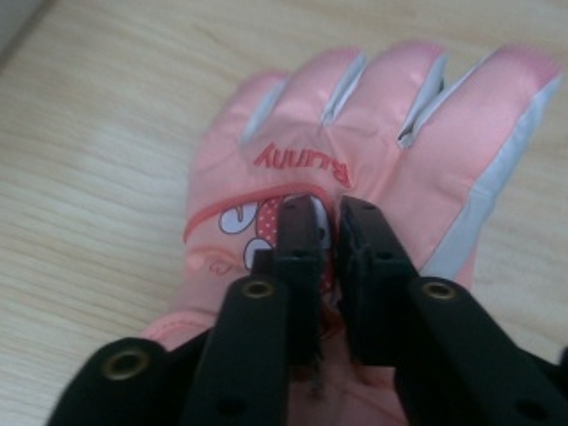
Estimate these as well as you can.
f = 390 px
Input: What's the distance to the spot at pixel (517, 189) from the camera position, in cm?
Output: 19.8
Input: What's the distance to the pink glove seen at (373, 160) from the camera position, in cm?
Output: 11.8
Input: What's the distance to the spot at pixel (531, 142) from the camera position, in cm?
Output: 20.9
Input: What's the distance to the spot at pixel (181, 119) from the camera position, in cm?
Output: 20.2
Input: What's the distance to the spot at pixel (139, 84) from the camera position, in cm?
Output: 20.9
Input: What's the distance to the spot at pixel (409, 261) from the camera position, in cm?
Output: 7.6
